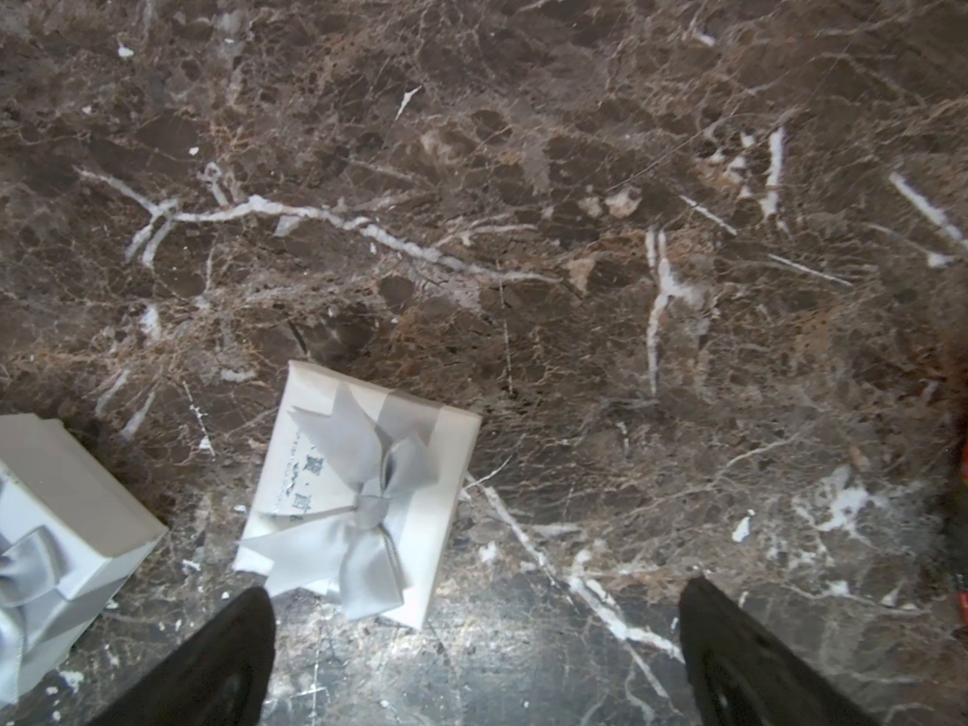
Relative to the end effector, the white bow box at [59, 490] falls on the left.
To be level with the white bow box at [59, 490], the gripper must still advance 6 cm.
